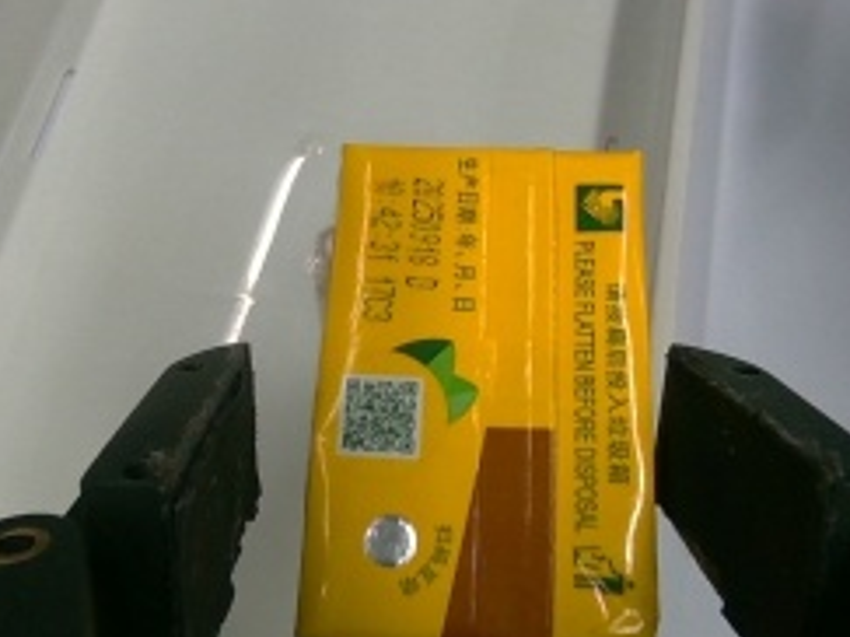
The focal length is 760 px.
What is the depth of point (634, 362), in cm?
9.3
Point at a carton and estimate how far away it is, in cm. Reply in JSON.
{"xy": [473, 421], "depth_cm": 9.2}
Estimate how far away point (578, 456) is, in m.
0.09
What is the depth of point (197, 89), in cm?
24.0
